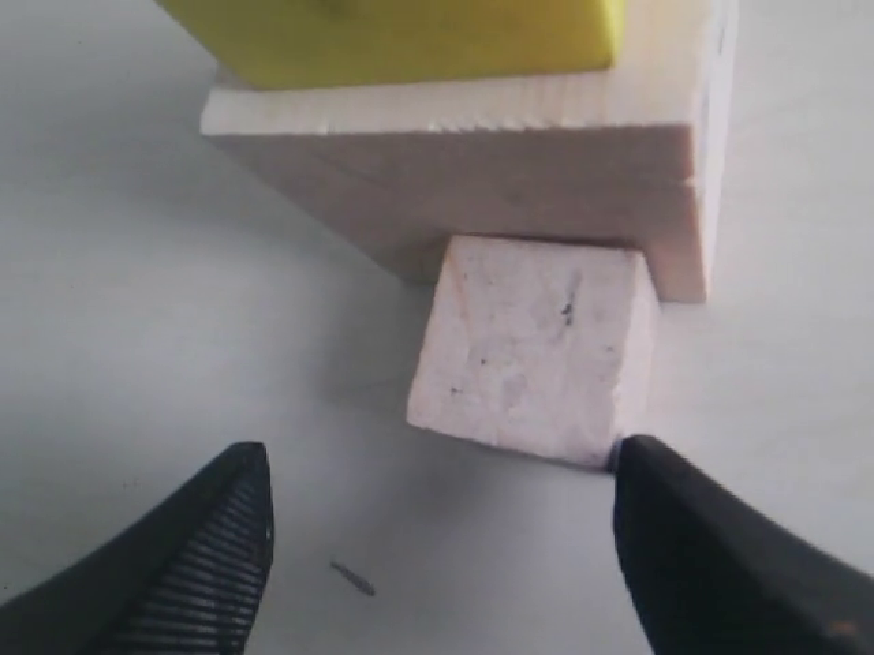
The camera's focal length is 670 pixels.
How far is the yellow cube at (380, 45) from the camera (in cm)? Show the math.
True span: about 6.1 cm
Endpoints: (202, 45), (619, 45)
Span in pixels = 619 - 202 = 417 px
Depth = focal length * true span / span in pixels = 670 * 6.1 / 417 = 9.8 cm
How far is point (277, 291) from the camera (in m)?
0.203
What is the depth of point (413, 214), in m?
0.130
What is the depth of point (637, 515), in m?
0.089
